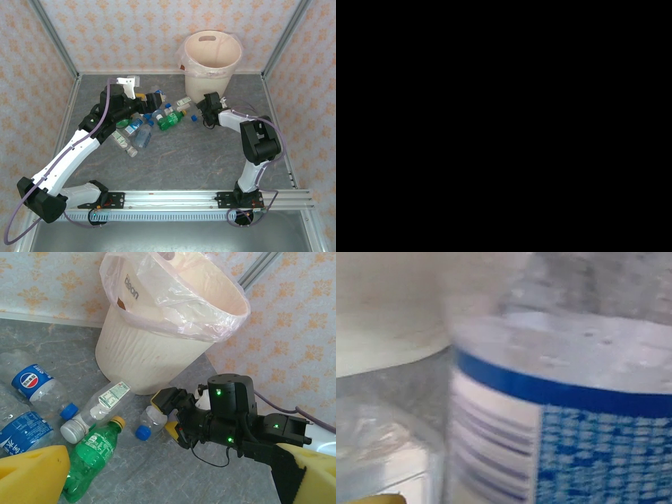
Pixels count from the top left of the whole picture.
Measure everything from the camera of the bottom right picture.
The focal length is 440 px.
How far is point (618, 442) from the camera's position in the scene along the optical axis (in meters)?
0.06

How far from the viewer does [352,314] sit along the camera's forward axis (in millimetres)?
111

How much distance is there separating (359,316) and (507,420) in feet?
0.20

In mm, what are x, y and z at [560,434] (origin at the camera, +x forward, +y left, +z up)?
(63, -8, -8)

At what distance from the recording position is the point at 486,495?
0.245ft

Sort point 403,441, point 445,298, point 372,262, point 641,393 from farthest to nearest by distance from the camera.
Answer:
1. point 403,441
2. point 445,298
3. point 372,262
4. point 641,393

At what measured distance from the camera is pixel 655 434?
0.199 feet

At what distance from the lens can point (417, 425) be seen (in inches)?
7.06

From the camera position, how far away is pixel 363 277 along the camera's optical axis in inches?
4.02

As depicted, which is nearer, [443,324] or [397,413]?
[443,324]

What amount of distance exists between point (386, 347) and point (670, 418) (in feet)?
0.32

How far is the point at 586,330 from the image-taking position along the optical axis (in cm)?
6.3

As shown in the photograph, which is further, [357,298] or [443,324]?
[443,324]

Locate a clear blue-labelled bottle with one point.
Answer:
(602, 422)

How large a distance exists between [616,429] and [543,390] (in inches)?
0.46

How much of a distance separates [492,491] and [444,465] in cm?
10.7

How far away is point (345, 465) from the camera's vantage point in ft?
0.49

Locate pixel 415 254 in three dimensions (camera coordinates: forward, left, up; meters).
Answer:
(0.105, 0.020, 0.028)
